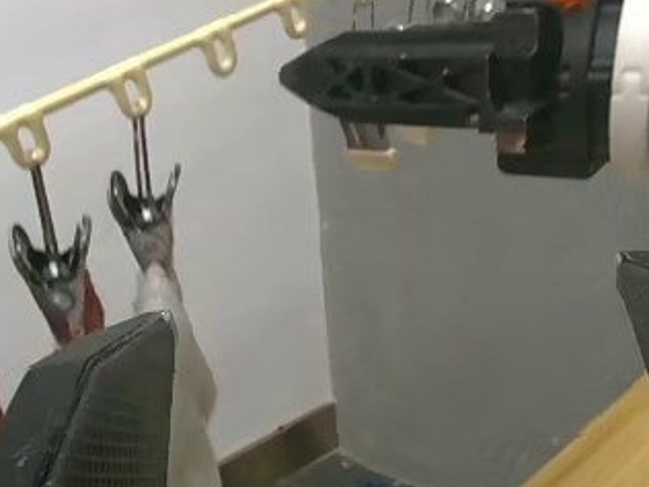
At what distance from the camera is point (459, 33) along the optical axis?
226 millimetres

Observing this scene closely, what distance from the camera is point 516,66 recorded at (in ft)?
0.719

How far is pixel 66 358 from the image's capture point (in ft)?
0.279

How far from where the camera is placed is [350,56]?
24.2 cm

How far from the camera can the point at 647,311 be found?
9.7 centimetres

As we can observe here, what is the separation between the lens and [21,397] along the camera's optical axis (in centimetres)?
7.8

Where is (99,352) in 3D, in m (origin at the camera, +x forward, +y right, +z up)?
(0.086, -0.024, -0.012)

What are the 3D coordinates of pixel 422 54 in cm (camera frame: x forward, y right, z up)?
(23.0, 2.8, 5.3)

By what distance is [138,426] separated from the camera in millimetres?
89

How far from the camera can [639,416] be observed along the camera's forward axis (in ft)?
1.603

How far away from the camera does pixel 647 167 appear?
227 millimetres
